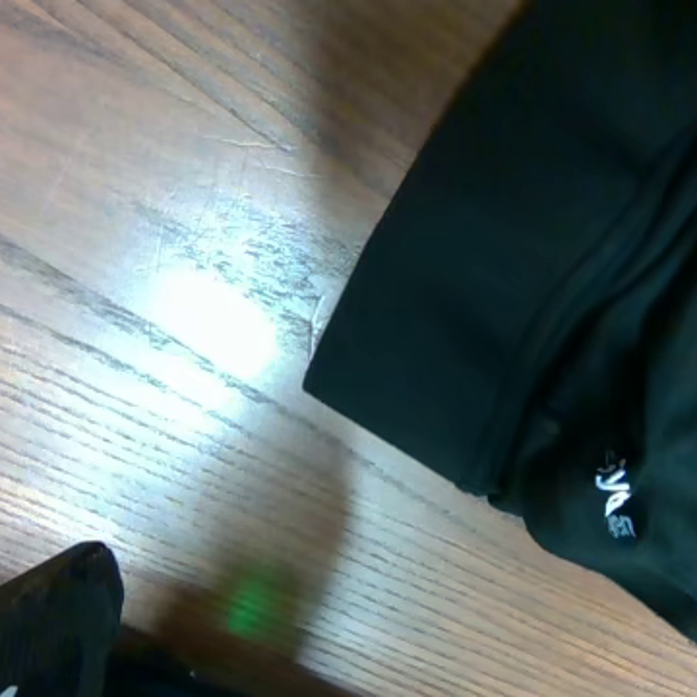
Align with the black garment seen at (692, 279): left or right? Confirmed: right.
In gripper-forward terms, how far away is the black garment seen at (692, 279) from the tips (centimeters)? That'd be 10.7 centimeters.
